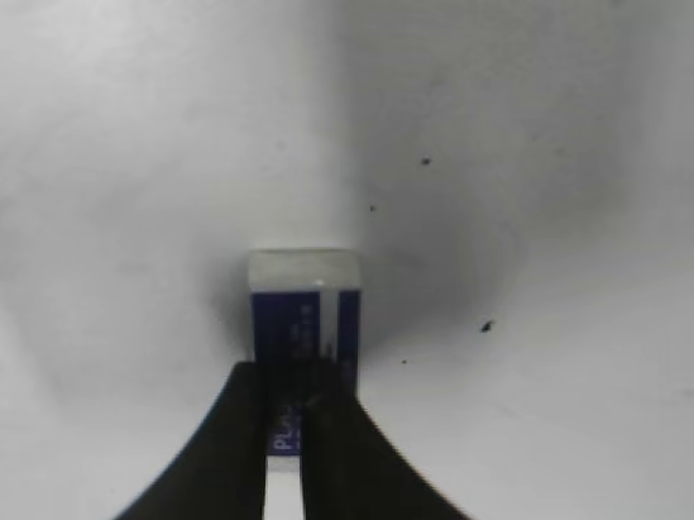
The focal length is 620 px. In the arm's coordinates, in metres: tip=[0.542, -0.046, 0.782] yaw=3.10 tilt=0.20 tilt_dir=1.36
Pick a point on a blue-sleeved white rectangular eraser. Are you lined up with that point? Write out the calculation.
Blue-sleeved white rectangular eraser: at (305, 316)
Spot straight below the gripper: (286, 409)
Offset right in the picture ≈ 0.004 m
Offset up in the picture ≈ 0.022 m
Picture right, in the arm's axes = (cos(yaw), sin(yaw)) = (cos(3.10), sin(3.10)) = (-0.999, 0.042)
Picture up, in the arm's axes = (-sin(yaw), cos(yaw)) = (-0.042, -0.999)
Move = offset right × picture right + offset up × picture up = 0.004 × (-0.999, 0.042) + 0.022 × (-0.042, -0.999) = (-0.005, -0.022) m
Target = tip + move = (0.542, -0.046) + (-0.005, -0.022) = (0.537, -0.068) m
Distance to move = √((-0.005)² + (-0.022)²) = 0.023 m
Lined up (within 0.02 m)? 0.023 ≥ 0.02, so no
